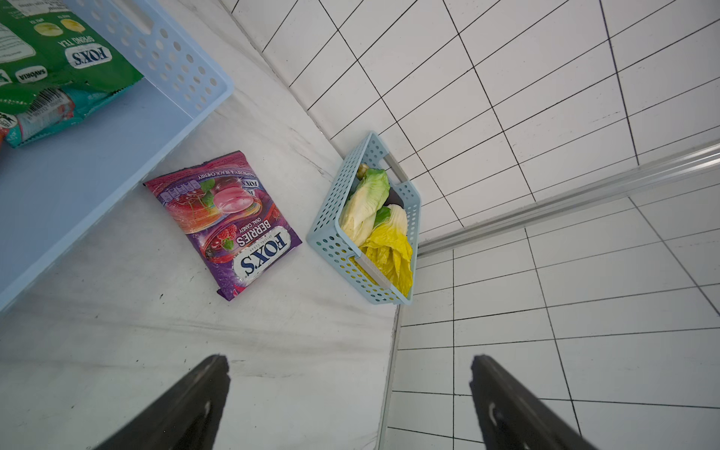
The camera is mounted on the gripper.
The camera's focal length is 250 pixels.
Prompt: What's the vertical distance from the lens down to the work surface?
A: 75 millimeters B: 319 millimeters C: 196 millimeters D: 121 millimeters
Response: B: 319 millimeters

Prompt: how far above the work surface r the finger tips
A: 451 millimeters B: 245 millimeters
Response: B: 245 millimeters

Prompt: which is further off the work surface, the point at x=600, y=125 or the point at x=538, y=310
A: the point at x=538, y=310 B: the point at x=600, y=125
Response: B: the point at x=600, y=125

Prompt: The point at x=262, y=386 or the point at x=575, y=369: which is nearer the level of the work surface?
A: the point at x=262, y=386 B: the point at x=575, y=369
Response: A: the point at x=262, y=386

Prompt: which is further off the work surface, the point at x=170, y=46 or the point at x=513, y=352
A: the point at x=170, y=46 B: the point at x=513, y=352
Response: B: the point at x=513, y=352

